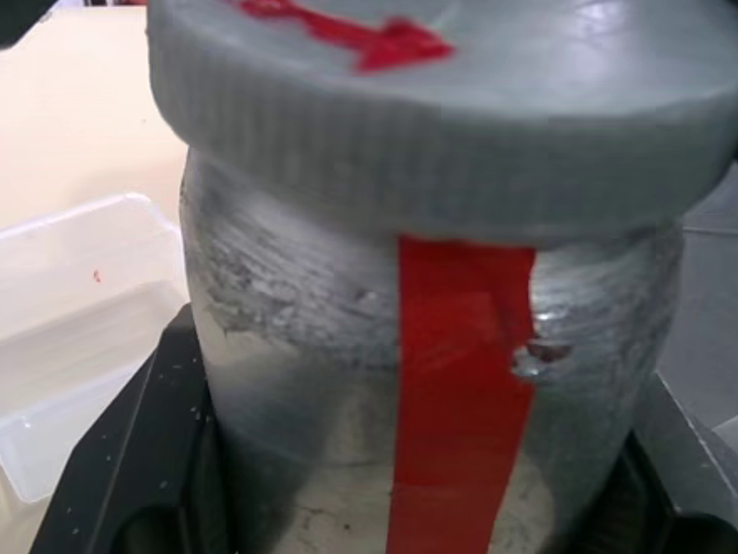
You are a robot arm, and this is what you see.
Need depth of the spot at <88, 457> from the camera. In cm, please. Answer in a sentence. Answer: The estimated depth of the spot at <88, 457> from the camera is 6.1 cm.
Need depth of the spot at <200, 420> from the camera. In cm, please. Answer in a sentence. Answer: The estimated depth of the spot at <200, 420> from the camera is 6.5 cm.
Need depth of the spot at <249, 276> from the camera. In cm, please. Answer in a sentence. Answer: The estimated depth of the spot at <249, 276> from the camera is 5.6 cm.
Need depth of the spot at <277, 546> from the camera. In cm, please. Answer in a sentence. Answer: The estimated depth of the spot at <277, 546> from the camera is 6.8 cm.
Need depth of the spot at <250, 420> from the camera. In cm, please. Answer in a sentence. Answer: The estimated depth of the spot at <250, 420> from the camera is 6.1 cm.
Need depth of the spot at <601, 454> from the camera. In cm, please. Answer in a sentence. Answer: The estimated depth of the spot at <601, 454> from the camera is 6.2 cm.
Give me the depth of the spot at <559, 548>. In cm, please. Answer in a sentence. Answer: The depth of the spot at <559, 548> is 6.9 cm.
